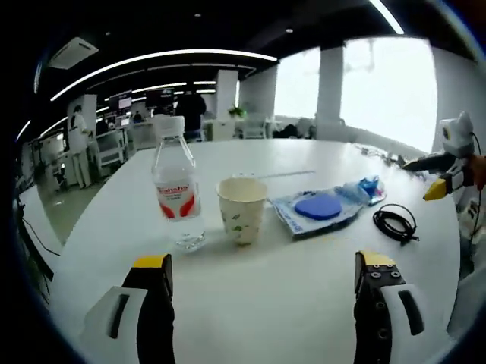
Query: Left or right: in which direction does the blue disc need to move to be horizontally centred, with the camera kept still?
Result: left
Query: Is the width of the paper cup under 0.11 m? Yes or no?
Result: yes
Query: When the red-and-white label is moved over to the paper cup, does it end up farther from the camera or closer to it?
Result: farther
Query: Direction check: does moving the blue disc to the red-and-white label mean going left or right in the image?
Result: left
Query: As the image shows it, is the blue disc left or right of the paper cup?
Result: right
